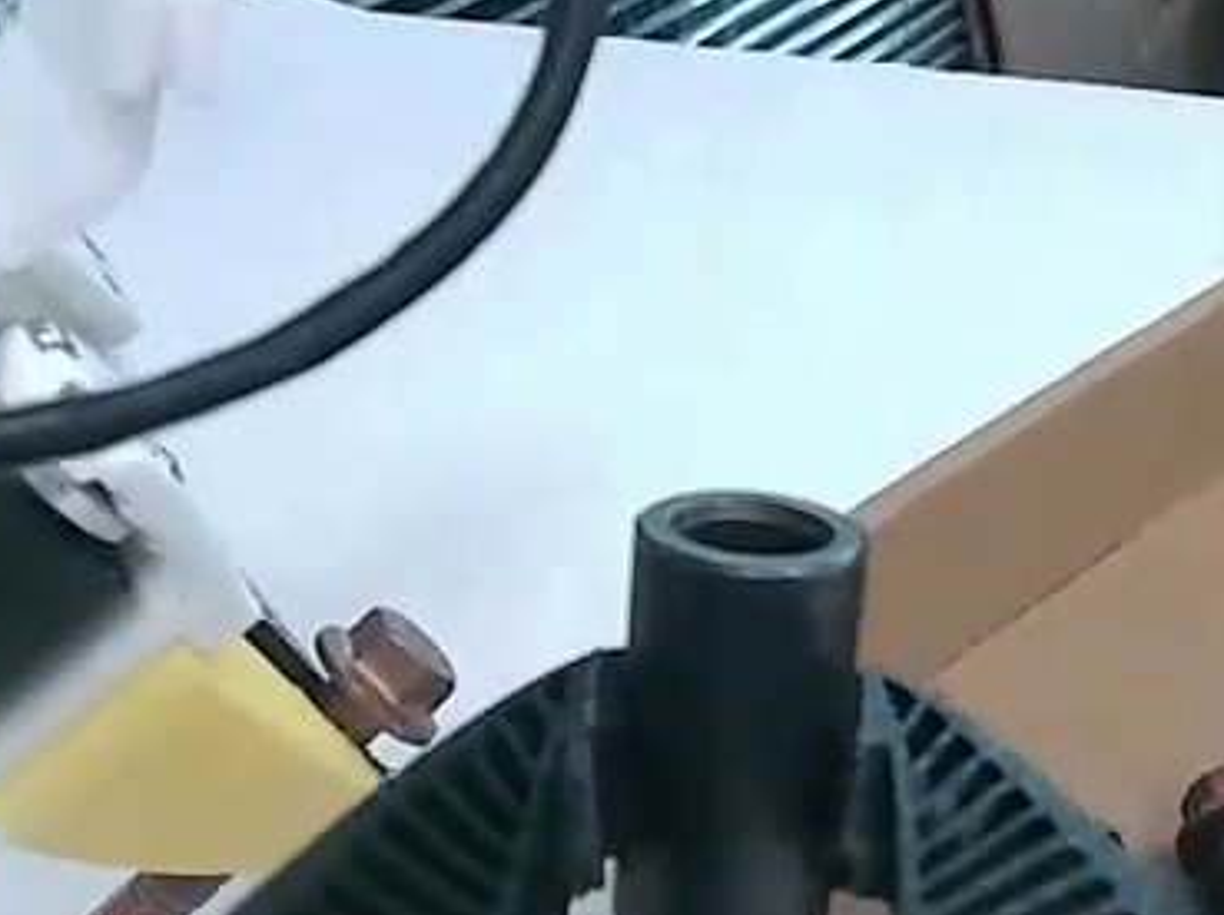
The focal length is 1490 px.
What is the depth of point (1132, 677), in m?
0.285
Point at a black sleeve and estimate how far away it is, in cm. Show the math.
Location: (741, 711)
Endpoints: (626, 723), (857, 747)
Apparent span = √((857 - 626)² + (747 - 723)²) = 232 px
Physical span ≈ 1.9 cm
Distance = focal length · physical span / apparent span = 1490 · 1.9 / 232 = 12.2 cm
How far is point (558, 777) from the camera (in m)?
0.113
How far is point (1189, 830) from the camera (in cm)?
23.9
